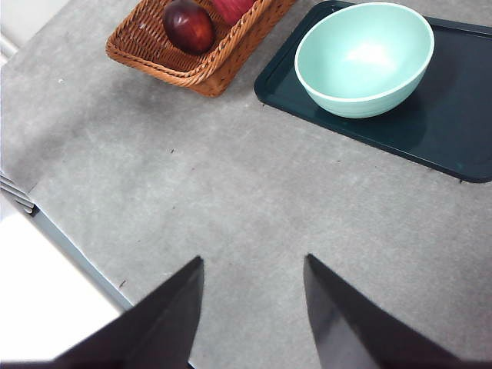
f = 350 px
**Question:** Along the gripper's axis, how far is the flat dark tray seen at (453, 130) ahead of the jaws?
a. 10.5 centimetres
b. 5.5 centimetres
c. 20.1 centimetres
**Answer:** c. 20.1 centimetres

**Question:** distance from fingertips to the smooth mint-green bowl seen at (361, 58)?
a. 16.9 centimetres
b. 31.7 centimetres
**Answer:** b. 31.7 centimetres

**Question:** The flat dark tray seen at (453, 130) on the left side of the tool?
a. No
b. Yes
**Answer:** a. No

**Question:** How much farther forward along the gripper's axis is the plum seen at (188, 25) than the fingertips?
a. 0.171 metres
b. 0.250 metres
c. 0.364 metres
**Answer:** c. 0.364 metres

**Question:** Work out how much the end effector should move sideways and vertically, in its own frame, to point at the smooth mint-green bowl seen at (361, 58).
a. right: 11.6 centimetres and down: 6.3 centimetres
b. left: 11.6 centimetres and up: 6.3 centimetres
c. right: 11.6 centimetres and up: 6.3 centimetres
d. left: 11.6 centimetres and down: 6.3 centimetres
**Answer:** c. right: 11.6 centimetres and up: 6.3 centimetres

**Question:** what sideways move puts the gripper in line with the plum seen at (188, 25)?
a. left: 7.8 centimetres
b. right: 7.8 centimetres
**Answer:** a. left: 7.8 centimetres

